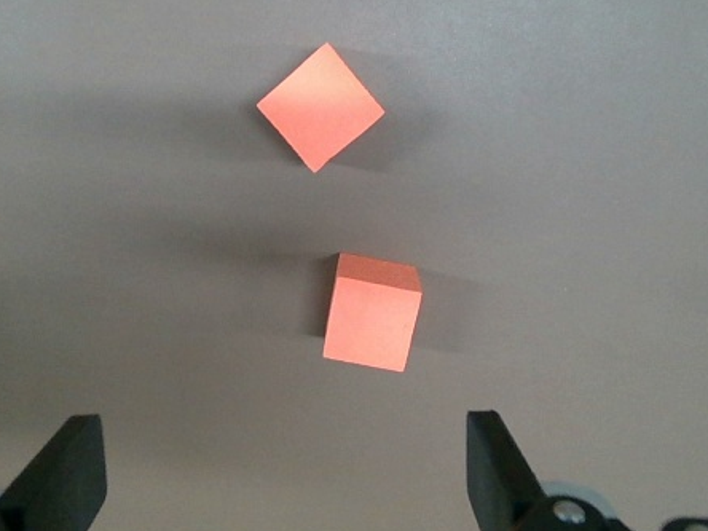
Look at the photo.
the orange cube at x=378, y=294 aperture needed - 0.059 metres
